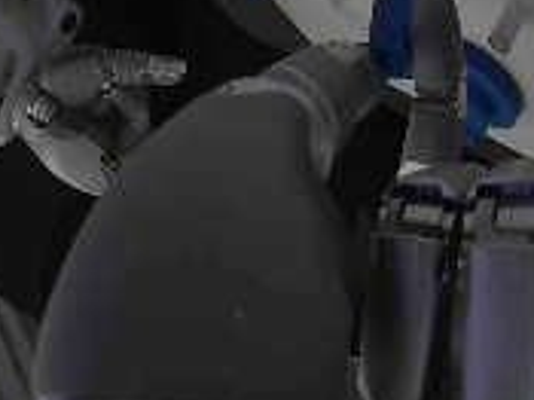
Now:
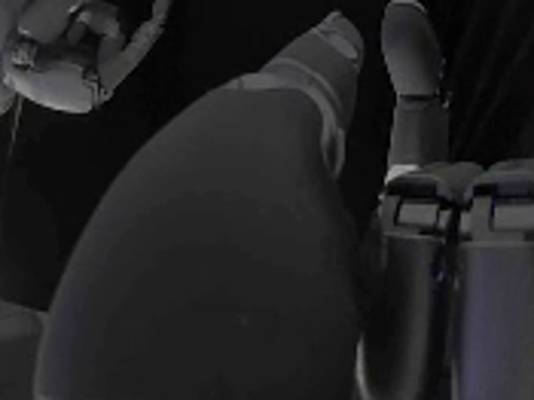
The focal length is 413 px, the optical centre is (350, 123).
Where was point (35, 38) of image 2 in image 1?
[56, 96]
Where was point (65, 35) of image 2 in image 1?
[89, 105]
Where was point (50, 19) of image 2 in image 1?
[78, 87]
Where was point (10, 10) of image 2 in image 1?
[35, 51]
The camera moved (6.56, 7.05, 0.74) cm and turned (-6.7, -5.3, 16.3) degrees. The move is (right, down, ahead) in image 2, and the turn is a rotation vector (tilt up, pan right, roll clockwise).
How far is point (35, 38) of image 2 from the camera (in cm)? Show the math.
Same point in image 1: (56, 96)
Lens distortion: too large to triangulate
Depth by eye ~ 29.8 cm
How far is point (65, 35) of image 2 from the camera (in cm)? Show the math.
Same point in image 1: (89, 105)
Lens distortion: too large to triangulate
Depth by eye ~ 32.7 cm
